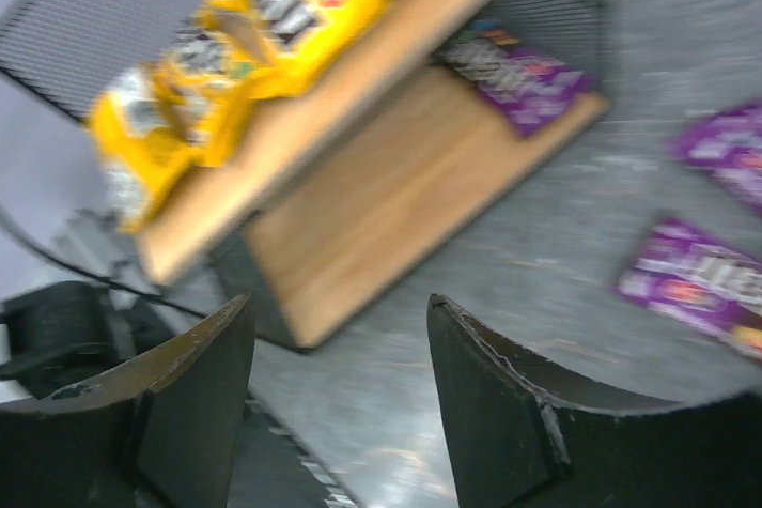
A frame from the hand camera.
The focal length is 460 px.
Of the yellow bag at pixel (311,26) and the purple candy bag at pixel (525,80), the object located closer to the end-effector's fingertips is the yellow bag.
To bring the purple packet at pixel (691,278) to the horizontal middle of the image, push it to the left.
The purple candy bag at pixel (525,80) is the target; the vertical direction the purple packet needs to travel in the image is up.
